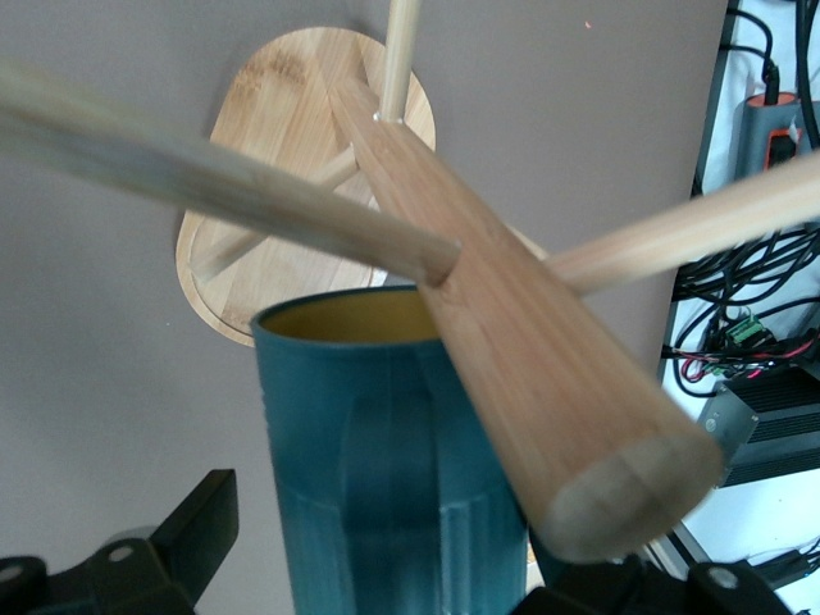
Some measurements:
In this photo, the way the teal cup at (402, 522) must go, left or right, to reach the cutting board at (274, 118) is left.
Distance to the camera of the cutting board at (274, 118), compared with the teal cup at (402, 522): farther.
Along the image's vertical axis, the cutting board at (274, 118) is displaced from the teal cup at (402, 522) in this direction: up.
